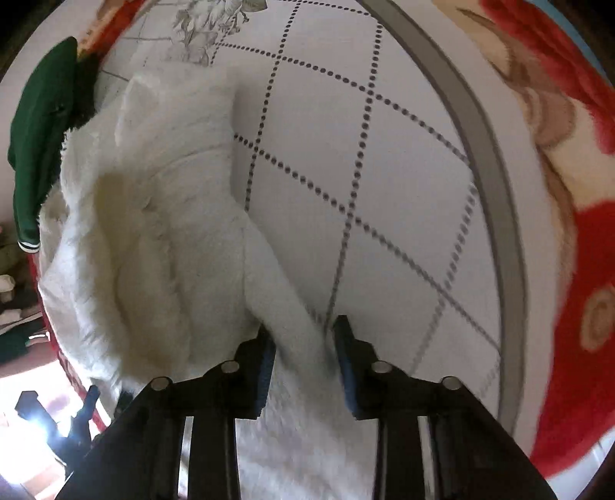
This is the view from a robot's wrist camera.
The spot at (201, 417) lies at roughly 4.6 centimetres from the camera.
The distance separating the spot at (201, 417) and the spot at (158, 417) is roughly 1.4 centimetres.
The spot at (158, 417) is at a depth of 4.4 centimetres.
